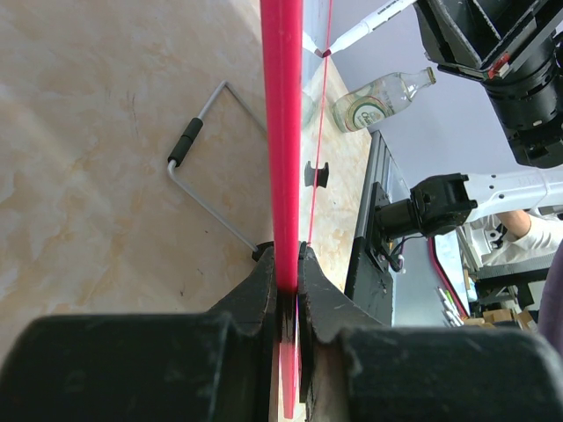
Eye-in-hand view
distance from camera to the red strip at pixel (281, 132)? Answer in a sentence. The range from the camera to the red strip at pixel (281, 132) is 6.2 cm.
Give an estimate of the distance between the red strip at pixel (281, 132) and the point at (504, 46). Answer in a sentence. Measured point to point, the red strip at pixel (281, 132) and the point at (504, 46) are 27.4 cm apart.
Find out if the point at (10, 211) is farther than 25 cm from the camera No.
Estimate the camera's range to the point at (87, 301). Tell me briefly. The point at (87, 301) is at a depth of 17.9 cm.
